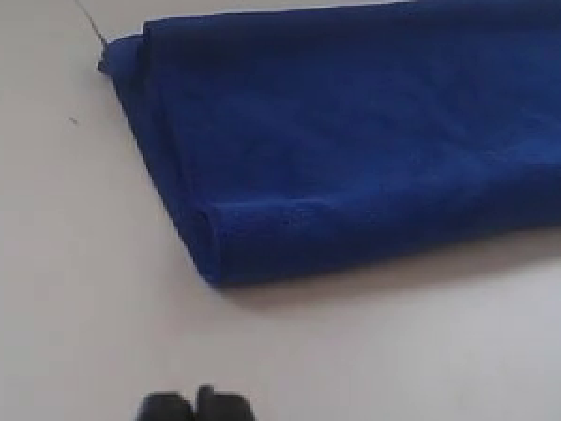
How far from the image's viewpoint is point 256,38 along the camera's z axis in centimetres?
42.4

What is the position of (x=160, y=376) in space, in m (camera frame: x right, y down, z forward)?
(-0.040, 0.055, 0.305)

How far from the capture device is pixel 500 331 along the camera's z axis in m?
0.341

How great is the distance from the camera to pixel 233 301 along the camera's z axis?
33.6cm

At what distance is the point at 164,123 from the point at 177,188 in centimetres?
3.7

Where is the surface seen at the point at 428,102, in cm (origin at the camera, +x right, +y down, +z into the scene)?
(6.4, -4.7, 41.3)

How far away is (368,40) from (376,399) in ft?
0.634

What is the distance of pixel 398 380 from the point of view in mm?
317

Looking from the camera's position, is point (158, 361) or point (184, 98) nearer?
point (158, 361)

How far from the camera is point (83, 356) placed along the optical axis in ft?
1.009

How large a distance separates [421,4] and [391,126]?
8.9cm

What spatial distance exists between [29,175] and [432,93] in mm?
180

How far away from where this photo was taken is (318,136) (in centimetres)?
39.1

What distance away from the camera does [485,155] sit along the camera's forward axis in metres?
0.388

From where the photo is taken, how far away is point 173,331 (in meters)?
0.321

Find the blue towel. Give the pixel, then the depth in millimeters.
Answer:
(447, 115), 407 millimeters
